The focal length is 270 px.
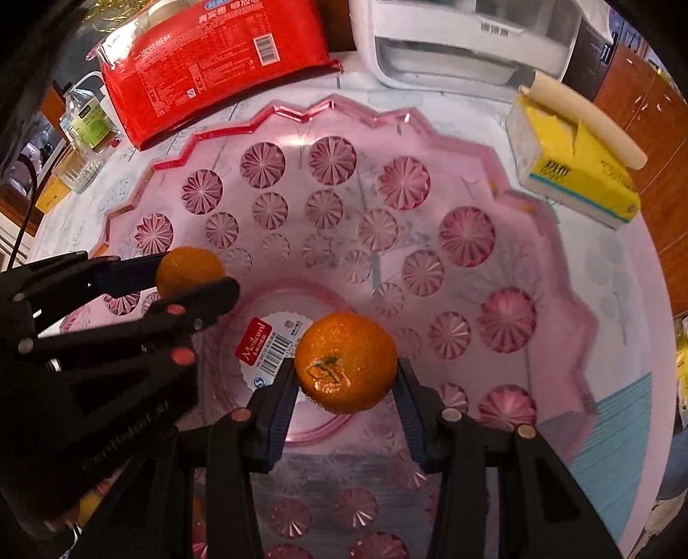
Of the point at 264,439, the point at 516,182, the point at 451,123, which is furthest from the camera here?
the point at 451,123

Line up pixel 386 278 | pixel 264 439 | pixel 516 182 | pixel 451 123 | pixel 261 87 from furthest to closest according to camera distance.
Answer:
pixel 261 87
pixel 451 123
pixel 516 182
pixel 386 278
pixel 264 439

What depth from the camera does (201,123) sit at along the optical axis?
243mm

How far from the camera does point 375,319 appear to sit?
0.145m

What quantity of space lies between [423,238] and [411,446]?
0.099 metres

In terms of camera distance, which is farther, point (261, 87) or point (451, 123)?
point (261, 87)

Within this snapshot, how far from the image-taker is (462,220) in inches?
4.51

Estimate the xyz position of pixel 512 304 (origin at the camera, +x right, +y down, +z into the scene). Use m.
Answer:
(0.073, 0.004, 0.099)

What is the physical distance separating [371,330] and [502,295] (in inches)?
2.43

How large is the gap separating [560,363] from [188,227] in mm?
209

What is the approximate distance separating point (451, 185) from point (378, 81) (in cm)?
23.5

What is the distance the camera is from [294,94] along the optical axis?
0.778 feet

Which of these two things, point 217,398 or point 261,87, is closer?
point 217,398

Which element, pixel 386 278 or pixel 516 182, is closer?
pixel 386 278

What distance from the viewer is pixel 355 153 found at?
13.1 centimetres

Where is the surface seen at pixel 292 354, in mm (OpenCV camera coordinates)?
(-29, 33, 142)

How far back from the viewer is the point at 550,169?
0.139 meters

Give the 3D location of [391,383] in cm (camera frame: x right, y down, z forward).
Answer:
(1.9, 3.6, 10.3)

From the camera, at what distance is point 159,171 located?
123mm

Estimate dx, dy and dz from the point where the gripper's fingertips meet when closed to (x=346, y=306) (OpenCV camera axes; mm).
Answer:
(0, -30, 21)

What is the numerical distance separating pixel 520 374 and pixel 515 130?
0.729 feet

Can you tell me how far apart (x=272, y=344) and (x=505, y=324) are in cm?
12.2

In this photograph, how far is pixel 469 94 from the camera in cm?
21.6

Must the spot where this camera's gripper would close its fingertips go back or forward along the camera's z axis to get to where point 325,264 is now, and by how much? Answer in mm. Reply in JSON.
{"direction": "forward", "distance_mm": 26}

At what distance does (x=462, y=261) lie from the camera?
0.384ft

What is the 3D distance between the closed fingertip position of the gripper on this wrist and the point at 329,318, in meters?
0.033

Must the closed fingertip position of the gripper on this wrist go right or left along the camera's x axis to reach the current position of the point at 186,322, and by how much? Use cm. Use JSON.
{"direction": "left", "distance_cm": 5.7}
